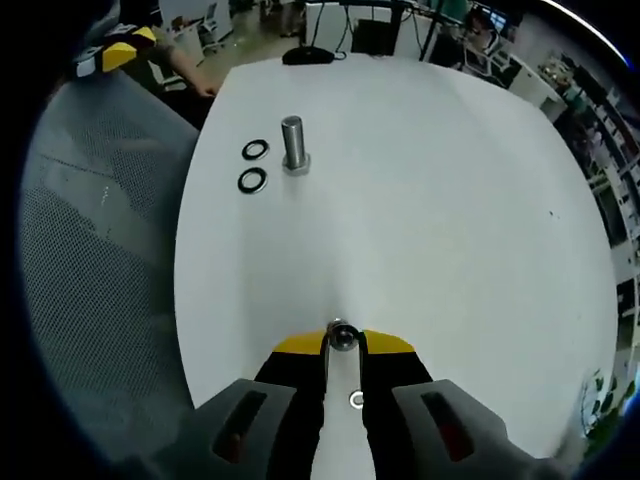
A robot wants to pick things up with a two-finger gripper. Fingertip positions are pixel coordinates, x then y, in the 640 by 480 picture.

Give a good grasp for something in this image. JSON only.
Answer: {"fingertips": [[275, 149], [312, 137]]}

